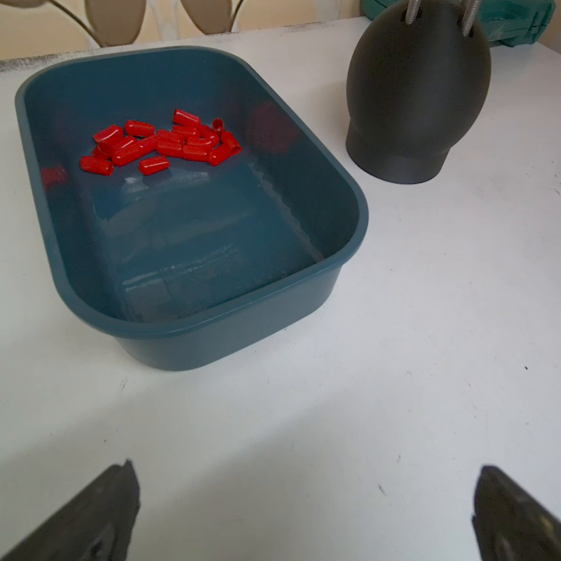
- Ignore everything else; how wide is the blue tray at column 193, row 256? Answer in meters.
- 0.164 m
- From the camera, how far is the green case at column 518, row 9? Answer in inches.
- 20.2 in
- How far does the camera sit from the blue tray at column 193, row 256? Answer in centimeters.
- 24.8 cm
